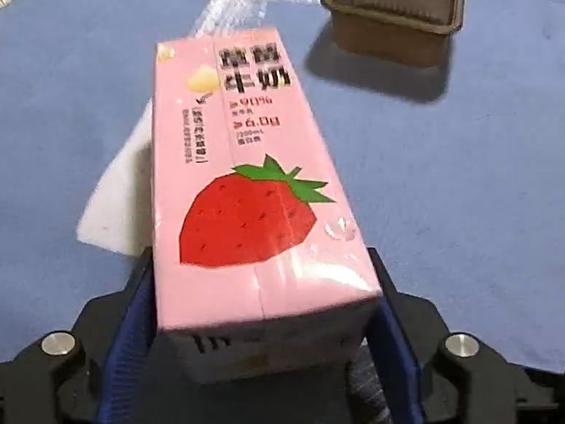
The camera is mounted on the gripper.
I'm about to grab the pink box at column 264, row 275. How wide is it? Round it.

around 5 centimetres

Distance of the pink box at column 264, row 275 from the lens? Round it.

around 9 centimetres

